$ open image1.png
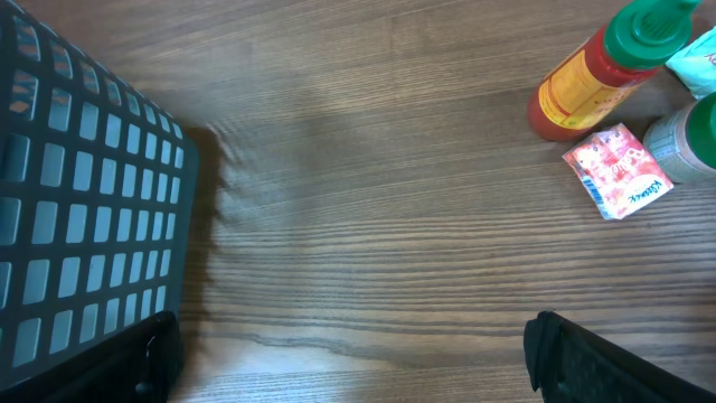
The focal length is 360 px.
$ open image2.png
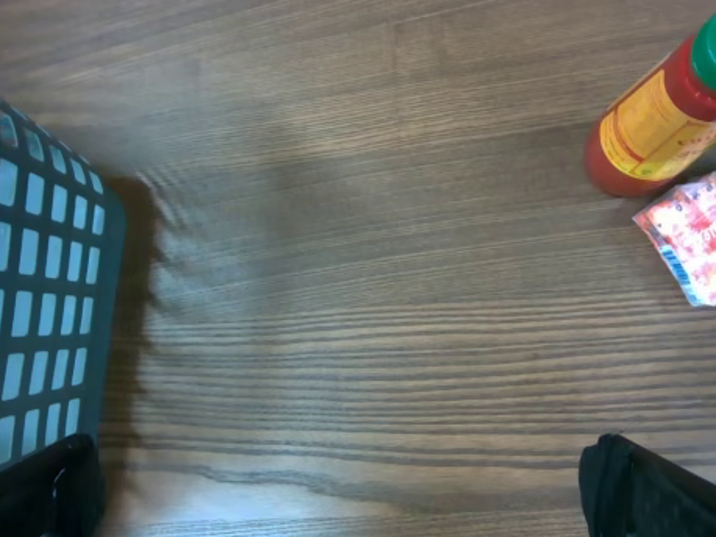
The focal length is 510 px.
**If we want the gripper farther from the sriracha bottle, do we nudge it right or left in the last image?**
left

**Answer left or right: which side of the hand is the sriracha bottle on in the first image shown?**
right

